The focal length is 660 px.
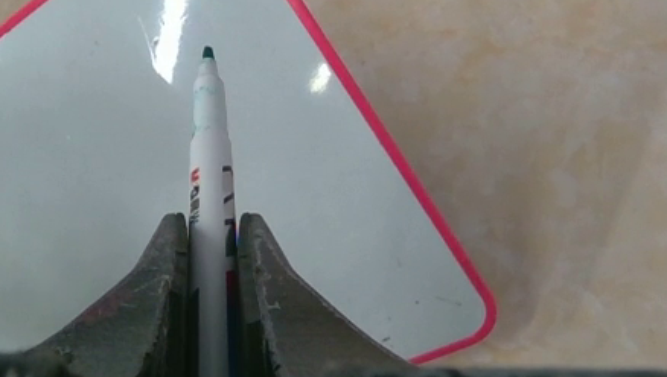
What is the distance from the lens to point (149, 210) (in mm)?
383

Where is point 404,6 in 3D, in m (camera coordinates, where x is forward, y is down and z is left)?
(0.522, -0.144, -0.054)

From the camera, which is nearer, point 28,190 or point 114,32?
point 114,32

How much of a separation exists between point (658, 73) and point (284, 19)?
0.804 feet

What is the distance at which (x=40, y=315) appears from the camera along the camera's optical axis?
1.413 ft

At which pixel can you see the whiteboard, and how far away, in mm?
(51, 180), 381 mm

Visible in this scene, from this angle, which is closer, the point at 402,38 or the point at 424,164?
the point at 424,164

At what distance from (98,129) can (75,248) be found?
8.6 cm

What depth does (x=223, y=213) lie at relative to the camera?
0.134 meters

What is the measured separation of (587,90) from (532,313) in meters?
0.147

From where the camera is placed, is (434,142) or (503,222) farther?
(434,142)

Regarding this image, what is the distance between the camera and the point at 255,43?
1.087ft

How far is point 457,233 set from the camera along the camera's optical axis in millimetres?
455

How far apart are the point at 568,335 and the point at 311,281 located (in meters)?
0.152

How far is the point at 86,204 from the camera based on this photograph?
1.266ft

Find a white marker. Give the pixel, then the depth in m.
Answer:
(209,149), 0.146 m

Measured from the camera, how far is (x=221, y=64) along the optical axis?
33.8 cm

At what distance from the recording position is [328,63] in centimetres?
33.4

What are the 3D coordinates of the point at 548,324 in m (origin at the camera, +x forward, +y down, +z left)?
(0.417, 0.079, -0.125)
